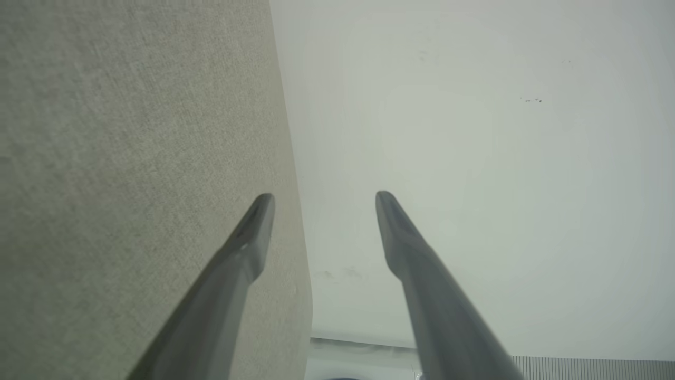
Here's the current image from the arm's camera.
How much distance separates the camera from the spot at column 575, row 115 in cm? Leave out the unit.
54.9

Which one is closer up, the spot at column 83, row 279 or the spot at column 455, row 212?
spot at column 83, row 279

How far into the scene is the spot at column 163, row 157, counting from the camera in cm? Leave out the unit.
14.5

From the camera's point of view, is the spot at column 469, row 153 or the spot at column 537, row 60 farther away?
spot at column 469, row 153

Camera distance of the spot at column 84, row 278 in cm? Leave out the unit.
10.9

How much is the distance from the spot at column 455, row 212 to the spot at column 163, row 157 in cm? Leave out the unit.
73.1

